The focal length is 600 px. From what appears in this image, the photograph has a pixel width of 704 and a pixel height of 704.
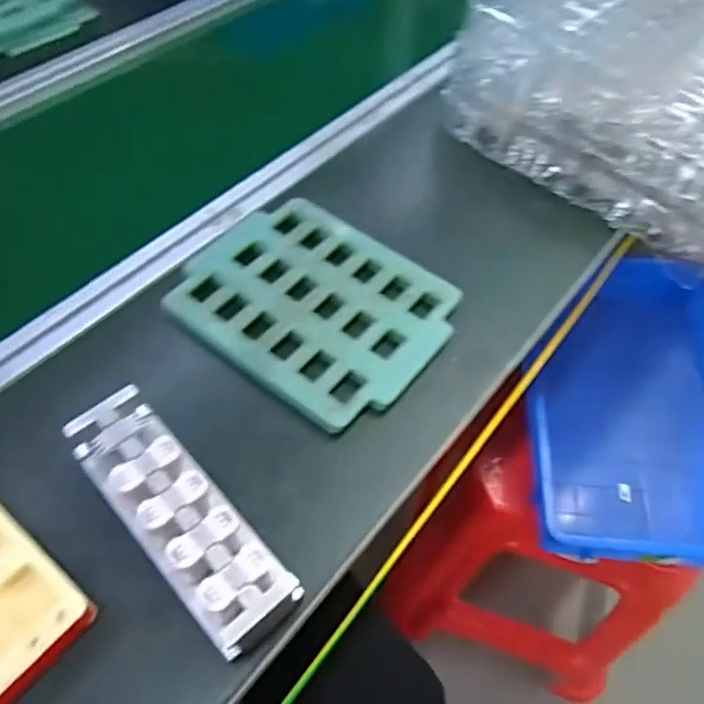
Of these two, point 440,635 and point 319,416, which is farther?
point 440,635

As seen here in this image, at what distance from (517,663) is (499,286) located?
1.999 feet

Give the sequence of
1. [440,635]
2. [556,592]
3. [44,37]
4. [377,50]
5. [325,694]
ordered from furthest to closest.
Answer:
[377,50] → [556,592] → [440,635] → [44,37] → [325,694]

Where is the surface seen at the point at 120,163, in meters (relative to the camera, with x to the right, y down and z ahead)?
(-0.357, -0.290, 0.932)

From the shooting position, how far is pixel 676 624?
103.7 centimetres

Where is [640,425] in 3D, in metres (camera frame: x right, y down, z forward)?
(0.386, 0.098, 0.805)

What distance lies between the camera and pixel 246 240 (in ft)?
1.872

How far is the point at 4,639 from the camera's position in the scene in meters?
0.356

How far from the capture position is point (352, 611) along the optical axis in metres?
0.472

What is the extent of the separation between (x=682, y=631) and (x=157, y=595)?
999 mm

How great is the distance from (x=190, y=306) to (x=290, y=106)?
0.795m

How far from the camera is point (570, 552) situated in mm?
663

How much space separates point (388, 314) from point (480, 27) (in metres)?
0.329

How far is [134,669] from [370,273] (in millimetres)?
362

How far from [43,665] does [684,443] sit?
0.756 metres

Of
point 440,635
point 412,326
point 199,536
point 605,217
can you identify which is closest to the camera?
point 199,536

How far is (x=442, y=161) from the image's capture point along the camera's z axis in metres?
0.724

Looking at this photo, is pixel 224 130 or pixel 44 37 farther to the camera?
pixel 224 130

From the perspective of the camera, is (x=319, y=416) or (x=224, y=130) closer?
(x=319, y=416)

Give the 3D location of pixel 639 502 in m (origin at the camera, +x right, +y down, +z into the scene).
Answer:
(0.353, 0.185, 0.738)

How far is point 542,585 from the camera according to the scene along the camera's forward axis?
3.426ft

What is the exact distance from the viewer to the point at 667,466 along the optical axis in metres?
0.771

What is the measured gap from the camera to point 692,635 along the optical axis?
3.372 feet
